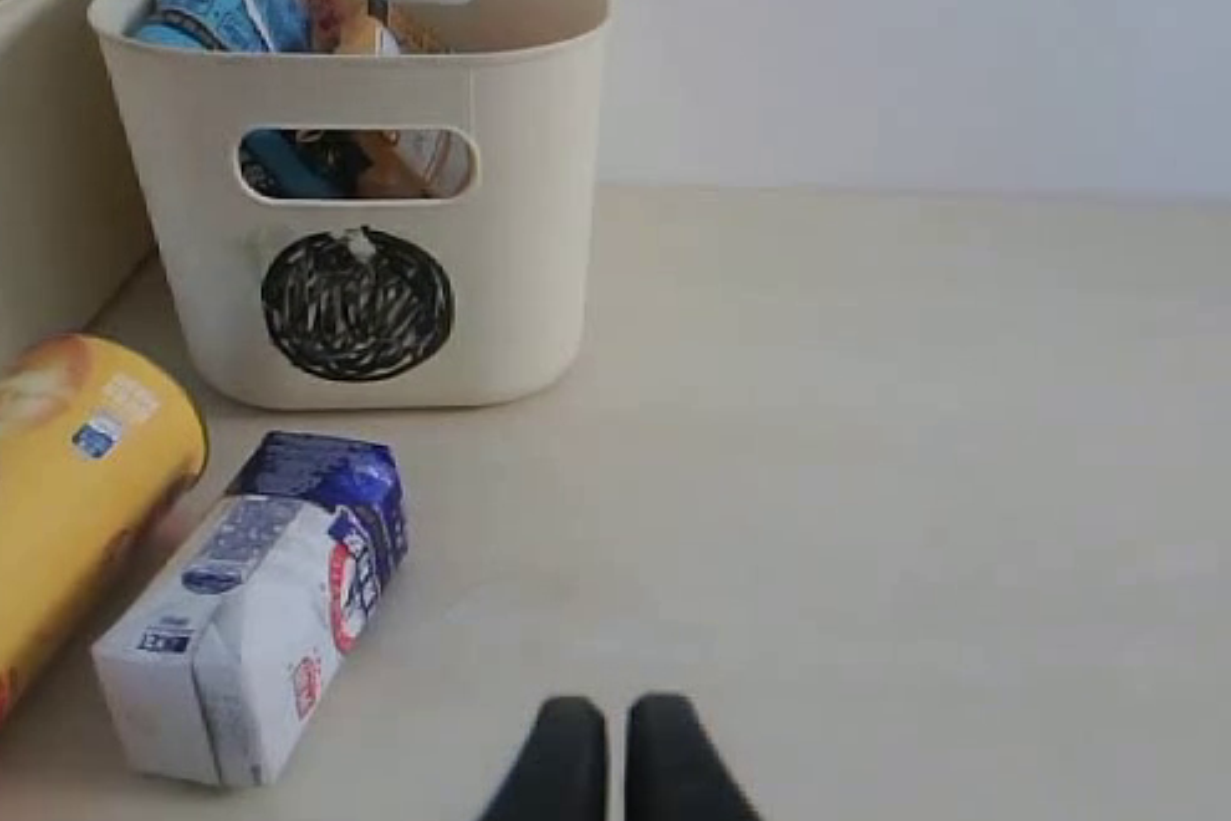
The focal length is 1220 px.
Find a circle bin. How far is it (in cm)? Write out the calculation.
Pixel: (493, 257)
Opposite edges: (135, 159), (595, 159)
Span in the image = 595 - 135 = 460 px
Physical span ≈ 15.8 cm
Distance = focal length × physical span / span in the image = 1220 × 15.8 / 460 = 41.9 cm
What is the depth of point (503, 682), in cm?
36.6
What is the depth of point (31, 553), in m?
0.33
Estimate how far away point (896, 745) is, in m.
0.35
